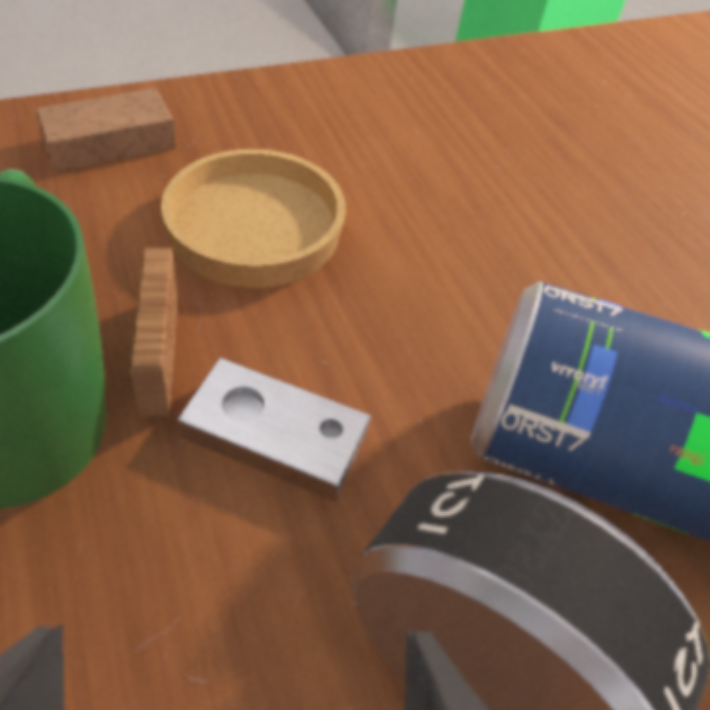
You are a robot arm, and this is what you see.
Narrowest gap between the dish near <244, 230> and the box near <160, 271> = 1.7 cm
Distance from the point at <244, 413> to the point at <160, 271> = 6.6 cm
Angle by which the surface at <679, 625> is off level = 39 degrees
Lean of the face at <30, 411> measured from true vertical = 3 degrees
